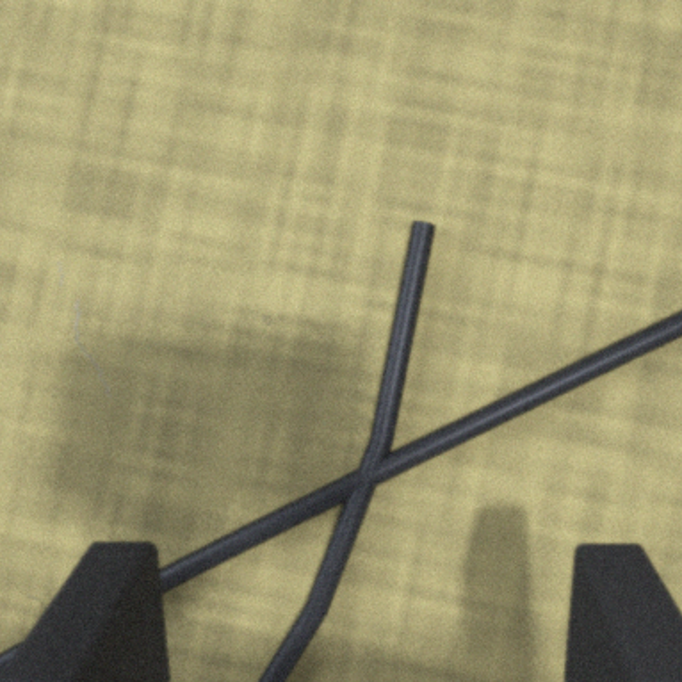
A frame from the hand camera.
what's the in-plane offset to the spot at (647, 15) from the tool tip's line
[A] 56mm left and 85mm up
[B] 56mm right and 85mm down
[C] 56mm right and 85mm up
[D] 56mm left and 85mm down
C
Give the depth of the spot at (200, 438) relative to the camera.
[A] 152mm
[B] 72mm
A
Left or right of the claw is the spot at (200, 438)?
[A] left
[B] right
A
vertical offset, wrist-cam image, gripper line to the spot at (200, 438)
2mm up
